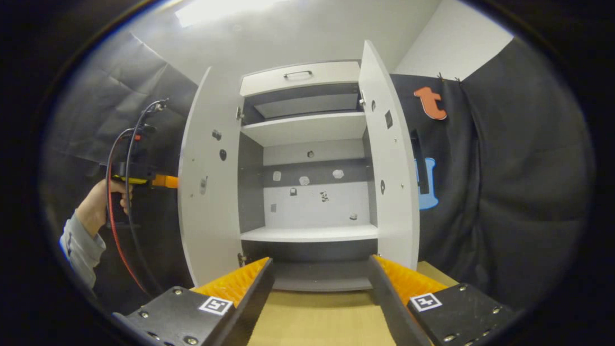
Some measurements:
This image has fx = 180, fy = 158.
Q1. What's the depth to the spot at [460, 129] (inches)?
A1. That's 28.5 in.

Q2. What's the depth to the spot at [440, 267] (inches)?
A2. That's 27.4 in.

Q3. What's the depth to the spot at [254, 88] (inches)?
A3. That's 24.7 in.

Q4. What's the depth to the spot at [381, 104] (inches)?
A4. That's 14.6 in.

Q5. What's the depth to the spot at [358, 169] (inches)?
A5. That's 31.7 in.

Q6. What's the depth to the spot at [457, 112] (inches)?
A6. That's 29.1 in.

